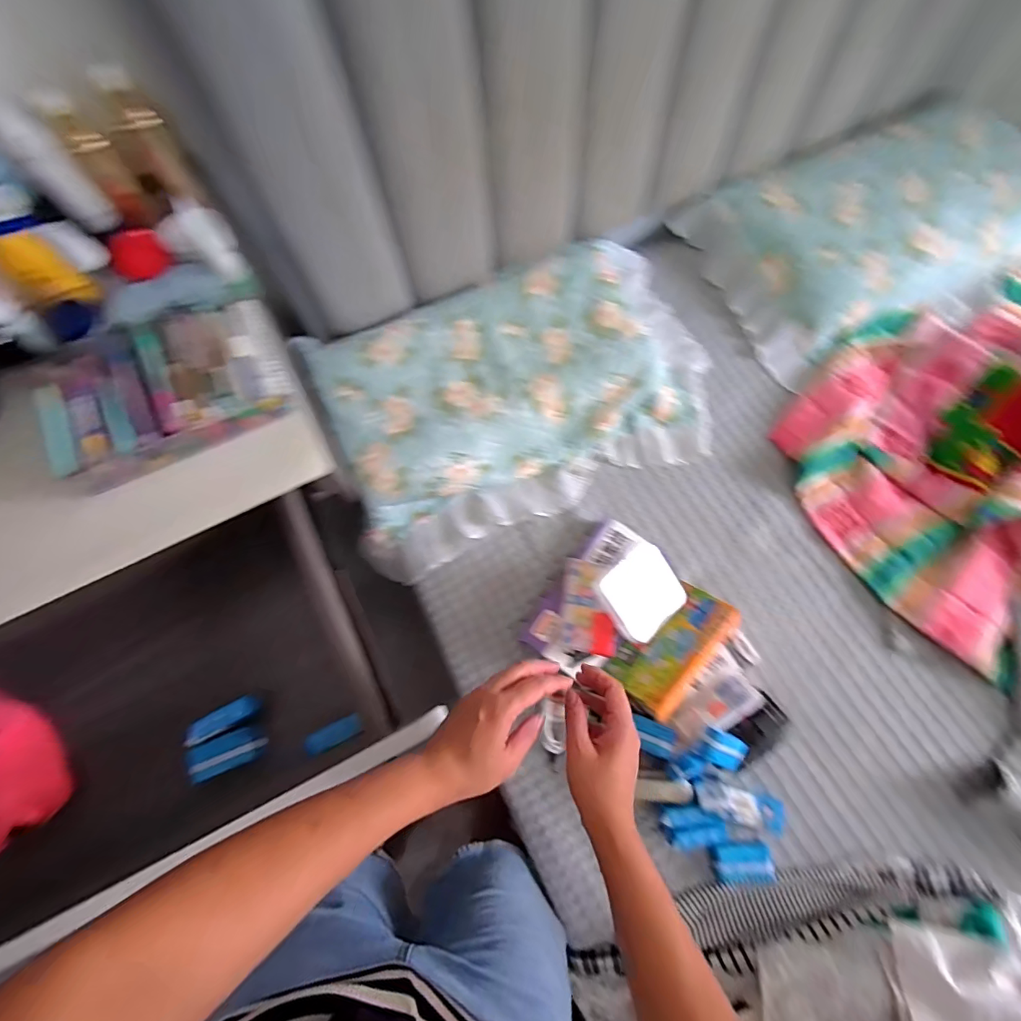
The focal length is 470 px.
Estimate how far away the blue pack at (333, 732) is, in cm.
54.6
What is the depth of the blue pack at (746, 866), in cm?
64.9
